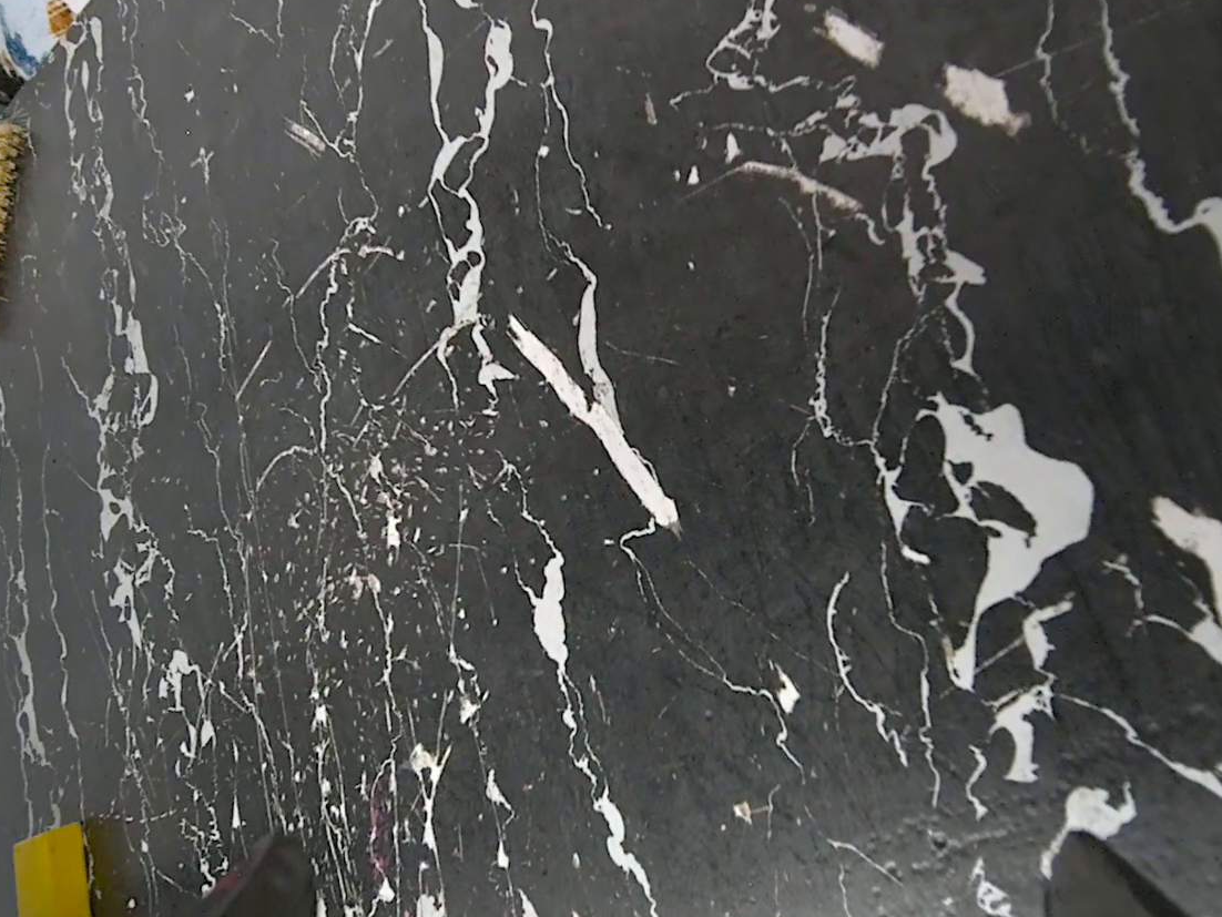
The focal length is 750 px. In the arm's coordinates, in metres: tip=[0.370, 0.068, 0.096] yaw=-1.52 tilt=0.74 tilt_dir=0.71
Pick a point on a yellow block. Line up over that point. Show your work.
Yellow block: pixel (47, 856)
Going straight down, the gripper lands at: (871, 721)
Gap right in the image ≈ -0.362 m
Gap up in the image ≈ -0.097 m
Image right, in the arm's axes = (cos(yaw), sin(yaw)) = (cos(-1.52), sin(-1.52)) = (0.051, -0.999)
Image up, in the arm's axes = (-sin(yaw), cos(yaw)) = (0.999, 0.051)
Move = gap right × image right + gap up × image up = -0.362 × (0.051, -0.999) + (-0.097) × (0.999, 0.051) = (-0.115, 0.357) m
Goal = tip + move = (0.370, 0.068) + (-0.115, 0.357) = (0.255, 0.425) m
Length of the move = √((-0.115)² + 0.357²) = 0.375 m
Lined up already (within 0.02 m)? 0.375 ≥ 0.02, so no
